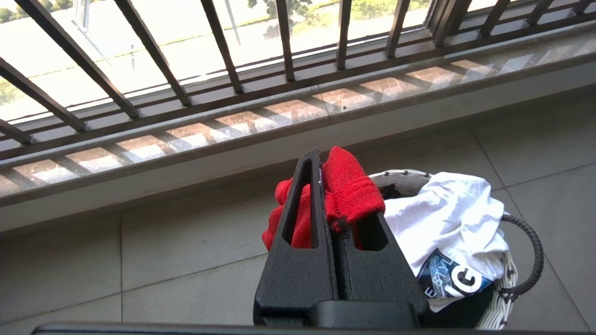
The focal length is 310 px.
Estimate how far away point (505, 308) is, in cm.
48.8
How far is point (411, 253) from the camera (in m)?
0.523
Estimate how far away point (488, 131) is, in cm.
98.4
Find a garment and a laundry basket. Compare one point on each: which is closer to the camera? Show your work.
Garment: at (443, 221), depth ≈ 53.6 cm
Laundry basket: at (408, 180), depth ≈ 60.8 cm
Depths: 53.6 < 60.8
Closer: garment
